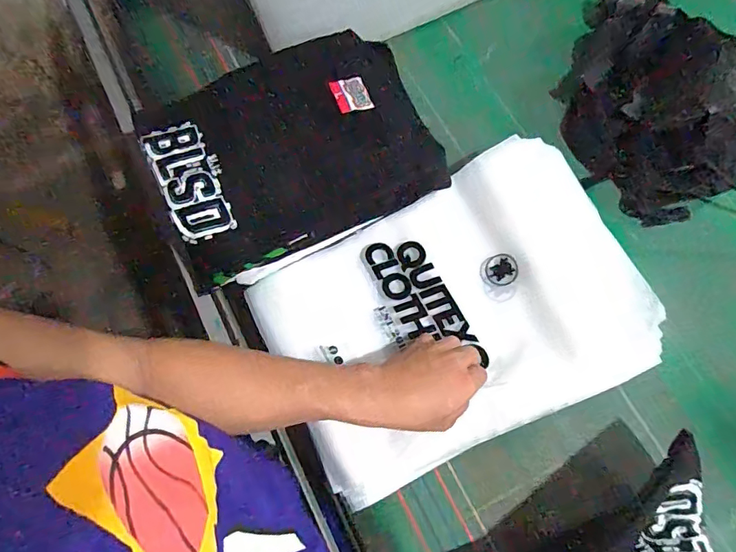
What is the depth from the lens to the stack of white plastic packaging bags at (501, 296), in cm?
52.2
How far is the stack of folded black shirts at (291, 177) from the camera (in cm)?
55.9
